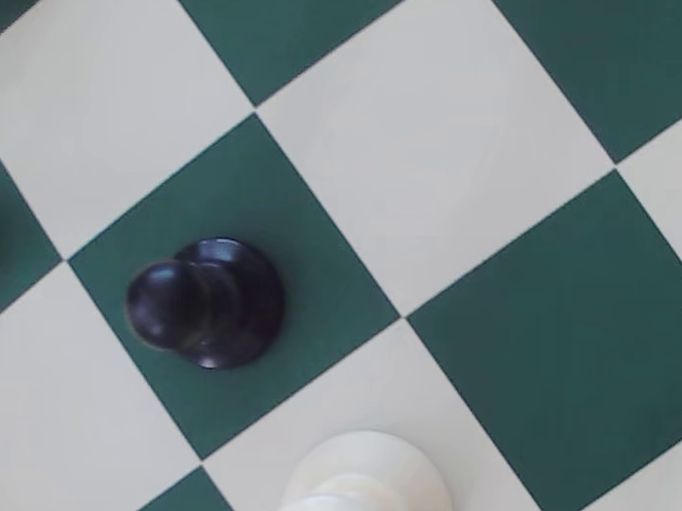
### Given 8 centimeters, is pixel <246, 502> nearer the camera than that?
Nope

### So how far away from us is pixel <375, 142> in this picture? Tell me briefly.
17.3 centimeters.

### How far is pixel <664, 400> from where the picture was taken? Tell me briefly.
It's 16.5 centimeters away.

